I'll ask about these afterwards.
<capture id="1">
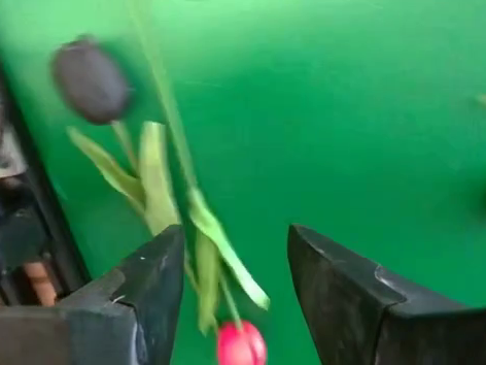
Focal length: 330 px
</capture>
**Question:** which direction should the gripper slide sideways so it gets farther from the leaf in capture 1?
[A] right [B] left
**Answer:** [A]

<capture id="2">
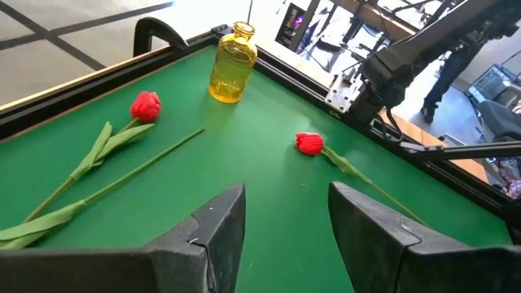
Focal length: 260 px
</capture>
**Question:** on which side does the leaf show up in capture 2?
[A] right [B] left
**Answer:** [B]

